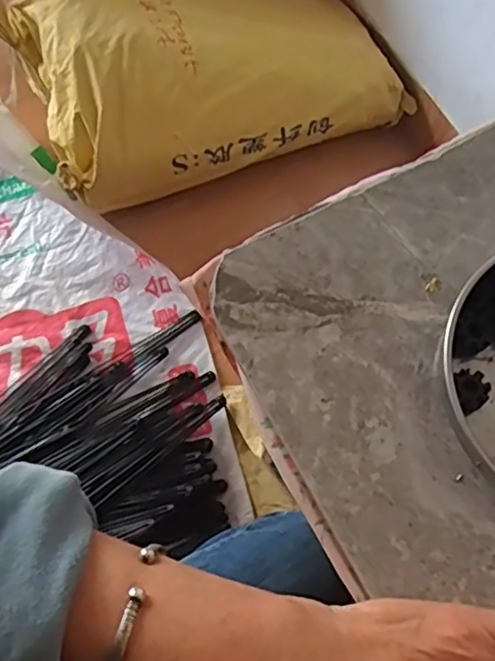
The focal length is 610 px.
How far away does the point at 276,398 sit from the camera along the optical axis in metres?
0.29

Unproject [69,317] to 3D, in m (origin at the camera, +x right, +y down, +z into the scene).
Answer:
(-0.335, -0.023, 1.169)

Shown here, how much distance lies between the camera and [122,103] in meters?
1.06

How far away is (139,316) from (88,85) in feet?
1.34

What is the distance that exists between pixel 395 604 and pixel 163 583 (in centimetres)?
9.6

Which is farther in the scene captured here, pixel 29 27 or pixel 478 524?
pixel 29 27

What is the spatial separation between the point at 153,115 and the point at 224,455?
1.985 feet

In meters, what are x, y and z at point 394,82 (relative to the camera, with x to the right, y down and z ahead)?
(0.285, -0.480, 1.187)

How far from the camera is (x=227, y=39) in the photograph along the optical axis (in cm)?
115.6

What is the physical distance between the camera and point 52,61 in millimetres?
1098

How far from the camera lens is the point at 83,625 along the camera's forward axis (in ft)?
0.75

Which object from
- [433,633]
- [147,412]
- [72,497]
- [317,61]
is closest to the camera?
[433,633]

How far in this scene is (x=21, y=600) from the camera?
227 mm

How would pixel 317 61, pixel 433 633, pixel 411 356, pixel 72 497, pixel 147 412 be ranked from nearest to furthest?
pixel 433 633
pixel 72 497
pixel 411 356
pixel 147 412
pixel 317 61

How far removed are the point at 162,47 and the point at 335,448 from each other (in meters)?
0.99

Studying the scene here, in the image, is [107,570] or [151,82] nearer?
[107,570]

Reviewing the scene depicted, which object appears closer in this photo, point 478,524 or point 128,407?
point 478,524

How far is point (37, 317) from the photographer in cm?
117.3

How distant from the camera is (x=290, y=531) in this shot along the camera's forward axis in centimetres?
49.8

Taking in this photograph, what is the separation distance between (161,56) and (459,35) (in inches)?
19.99

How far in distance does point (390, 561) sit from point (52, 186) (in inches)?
40.07

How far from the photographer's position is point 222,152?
1.16 m

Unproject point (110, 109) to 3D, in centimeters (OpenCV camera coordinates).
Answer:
(-23.3, -37.7, 106.4)
